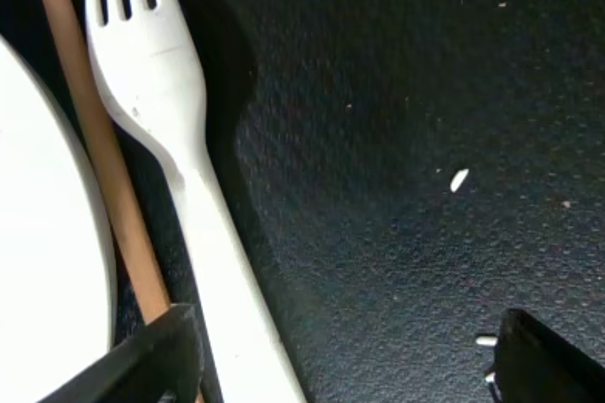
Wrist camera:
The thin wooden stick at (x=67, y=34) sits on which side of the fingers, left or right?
left

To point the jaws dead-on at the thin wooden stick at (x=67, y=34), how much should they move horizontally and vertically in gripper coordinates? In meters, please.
left: 0.074 meters and up: 0.044 meters

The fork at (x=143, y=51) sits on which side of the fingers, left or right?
left

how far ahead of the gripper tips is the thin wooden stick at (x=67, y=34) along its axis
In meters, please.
0.060 meters

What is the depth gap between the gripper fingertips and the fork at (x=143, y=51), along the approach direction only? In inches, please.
2.2 inches

